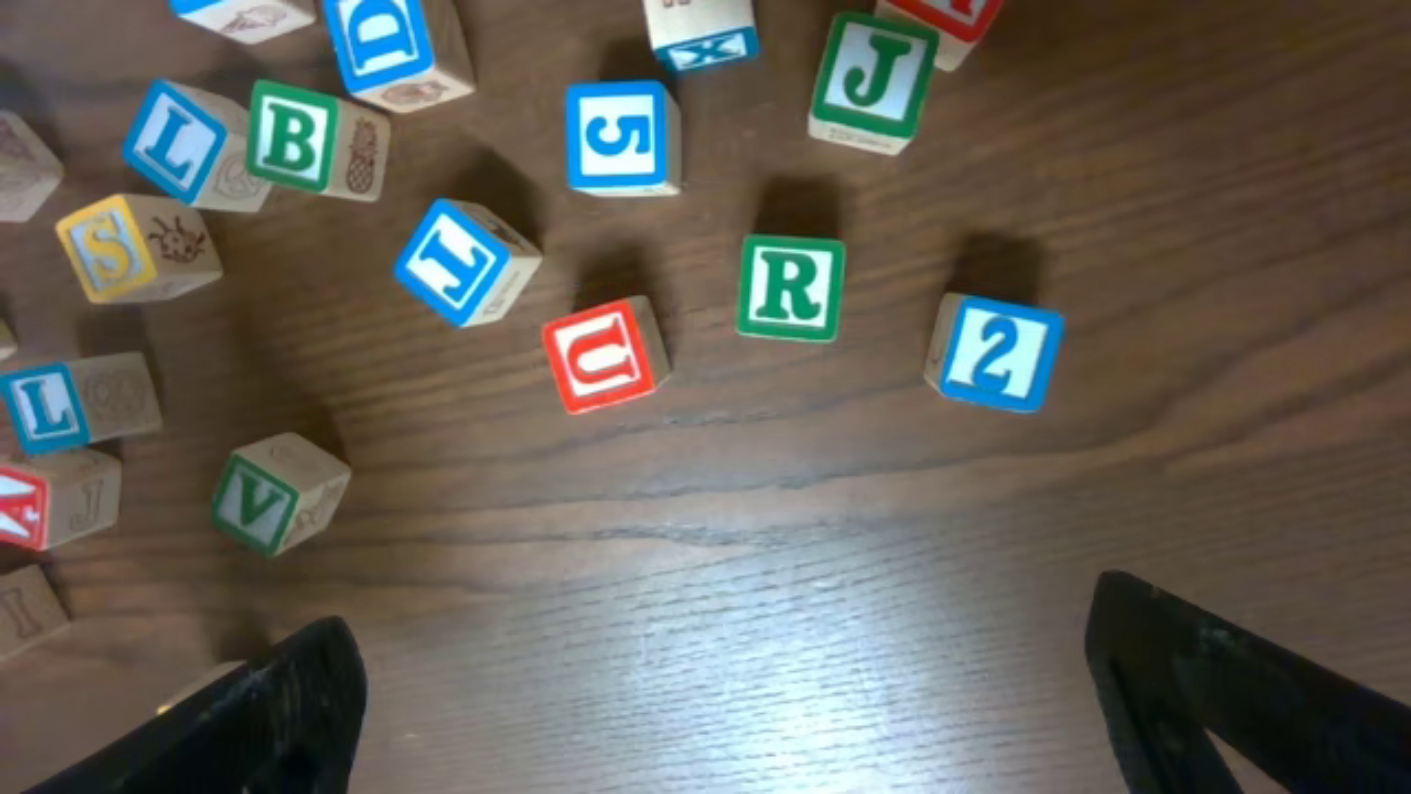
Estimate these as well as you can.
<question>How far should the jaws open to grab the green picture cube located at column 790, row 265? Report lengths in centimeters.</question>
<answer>2.9 cm</answer>
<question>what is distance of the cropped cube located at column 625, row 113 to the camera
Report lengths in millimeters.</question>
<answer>209 mm</answer>
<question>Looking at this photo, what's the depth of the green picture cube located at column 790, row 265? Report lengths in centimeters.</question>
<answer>21.0 cm</answer>
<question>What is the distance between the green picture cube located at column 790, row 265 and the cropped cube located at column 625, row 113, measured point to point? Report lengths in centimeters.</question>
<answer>6.6 cm</answer>
